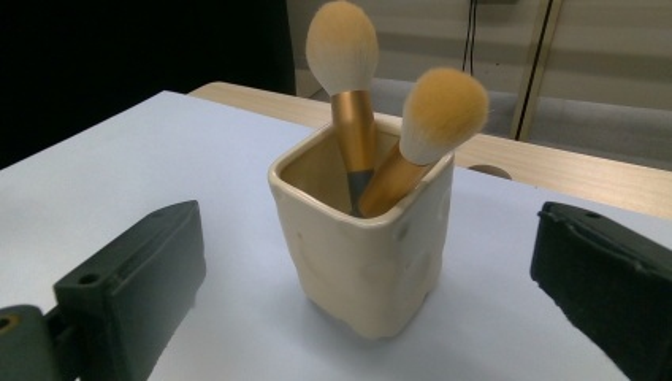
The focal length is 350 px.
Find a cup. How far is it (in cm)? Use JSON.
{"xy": [366, 259], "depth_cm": 16.0}
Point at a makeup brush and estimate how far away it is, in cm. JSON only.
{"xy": [444, 116], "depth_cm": 12.0}
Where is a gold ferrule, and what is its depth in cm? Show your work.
Position in the image: (351, 102)
Edge pixels: (349, 93), (361, 169)
Apparent span = √((361 - 349)² + (169 - 93)²) = 77 px
Actual span ≈ 4.4 cm
Depth = focal length × actual span / apparent span = 350 × 4.4 / 77 = 20.0 cm
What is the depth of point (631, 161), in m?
1.22
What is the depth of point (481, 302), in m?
0.23
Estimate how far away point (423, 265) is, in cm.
19.7
